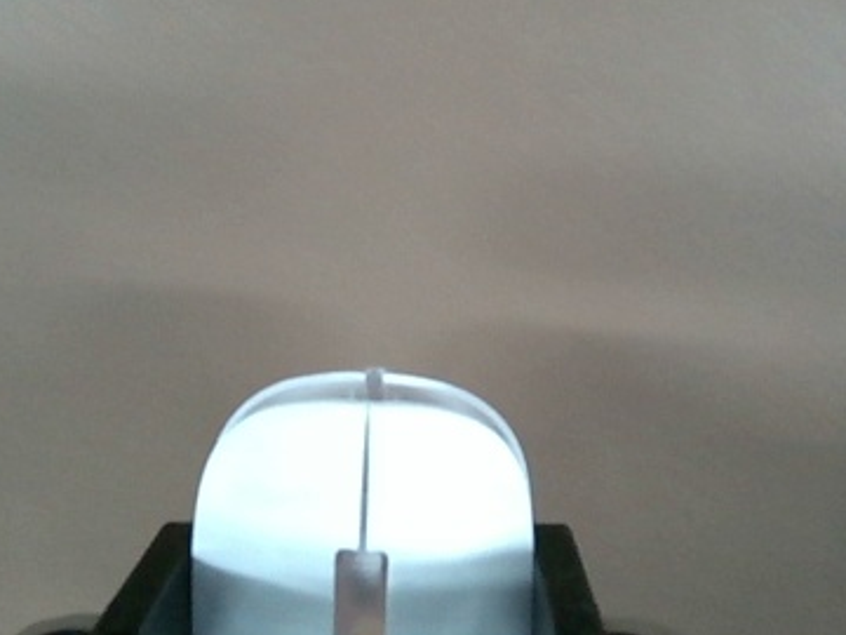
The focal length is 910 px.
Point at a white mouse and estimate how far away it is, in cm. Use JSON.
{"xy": [363, 511], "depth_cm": 13.2}
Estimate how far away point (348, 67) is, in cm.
22.3
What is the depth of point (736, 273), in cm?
23.0
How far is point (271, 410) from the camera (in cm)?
13.4
